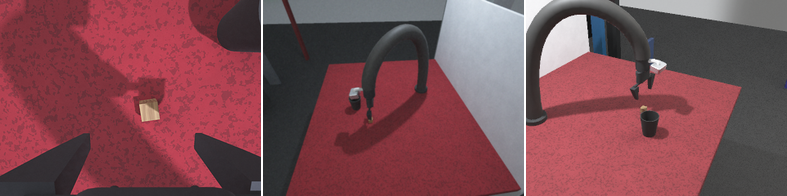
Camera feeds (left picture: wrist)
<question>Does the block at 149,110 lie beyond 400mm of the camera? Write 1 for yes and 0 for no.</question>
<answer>0</answer>
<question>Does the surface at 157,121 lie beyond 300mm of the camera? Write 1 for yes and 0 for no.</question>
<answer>0</answer>
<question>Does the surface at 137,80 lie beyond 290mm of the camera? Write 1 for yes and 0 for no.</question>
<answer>0</answer>
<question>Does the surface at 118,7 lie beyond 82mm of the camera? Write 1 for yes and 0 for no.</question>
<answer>1</answer>
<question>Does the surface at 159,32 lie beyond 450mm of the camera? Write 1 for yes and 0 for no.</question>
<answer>0</answer>
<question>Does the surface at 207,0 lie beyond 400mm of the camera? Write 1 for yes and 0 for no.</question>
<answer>0</answer>
